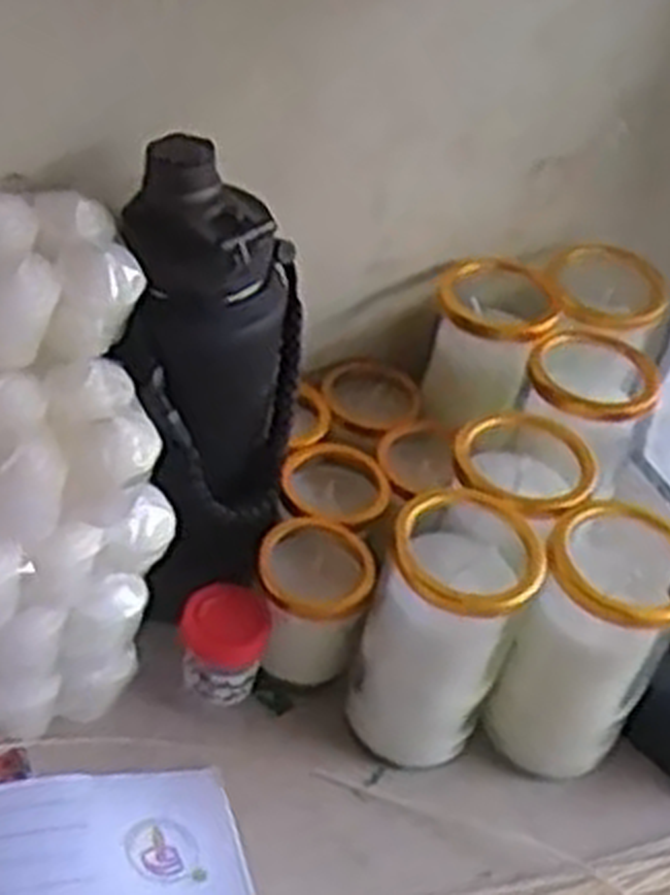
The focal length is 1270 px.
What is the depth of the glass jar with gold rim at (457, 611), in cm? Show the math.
Opposite edges: (493, 498), (373, 755)
Actual size ≈ 14.1 cm
Size in the image = √((493 - 373)² + (755 - 498)²) = 284 px
Distance = focal length · actual size / size in the image = 1270 · 14.1 / 284 = 63.1 cm
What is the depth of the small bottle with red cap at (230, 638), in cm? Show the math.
Opposite edges: (226, 583), (226, 707)
Actual size ≈ 6.4 cm
Size in the image = 707 - 583 = 124 px
Distance = focal length · actual size / size in the image = 1270 · 6.4 / 124 = 65.5 cm
